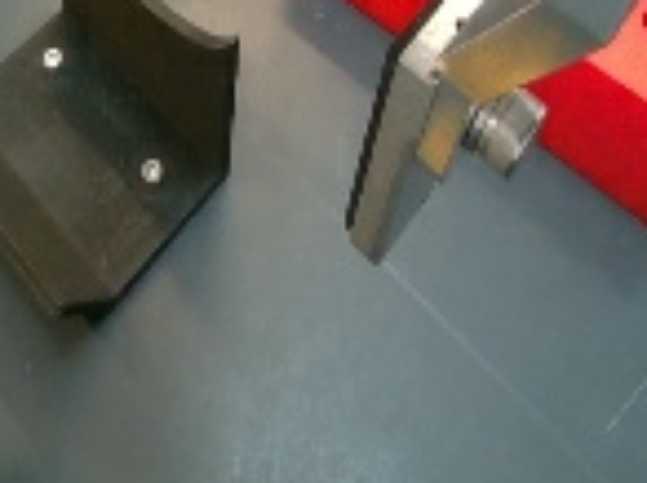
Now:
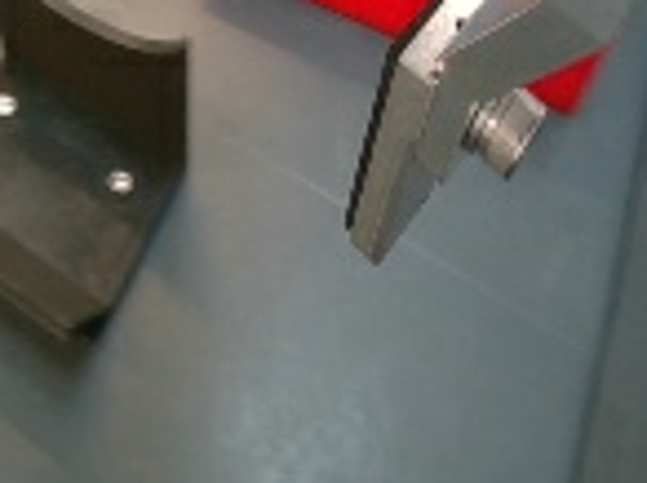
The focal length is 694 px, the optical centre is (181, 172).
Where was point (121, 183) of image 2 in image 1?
[153, 173]
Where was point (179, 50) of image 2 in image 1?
[230, 48]
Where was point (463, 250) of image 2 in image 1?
[514, 359]
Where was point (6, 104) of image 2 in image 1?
[55, 58]
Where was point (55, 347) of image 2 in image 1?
[49, 322]
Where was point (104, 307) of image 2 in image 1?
[109, 297]
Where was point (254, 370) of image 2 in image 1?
[254, 413]
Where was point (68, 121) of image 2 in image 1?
[114, 94]
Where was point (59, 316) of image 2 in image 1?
[52, 290]
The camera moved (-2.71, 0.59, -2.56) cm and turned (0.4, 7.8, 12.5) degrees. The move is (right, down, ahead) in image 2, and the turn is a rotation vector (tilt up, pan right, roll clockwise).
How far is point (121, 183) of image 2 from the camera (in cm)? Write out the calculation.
Same point in image 1: (153, 173)
Lens distortion: small
Without the rotation = (153, 173) rotated by (-0.4, -7.8, -12.5) degrees = (59, 194)
Shift in x = 59 - 121 = -62 px
Pixels from centre = 59 - 181 = -122 px
Depth = (focal length * move right - pixels from centre * move ahead) / shift = (694 * (-2.71) - (-122) * (-2.56)) / (-62) = (-1880.74 - 312.32) / (-62) = -2193.06 / (-62) = 35.4 cm
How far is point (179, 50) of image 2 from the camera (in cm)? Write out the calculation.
Same point in image 1: (230, 48)
Lens distortion: small, but non-square pixels can throw off triangulation
Depth: about 31.4 cm
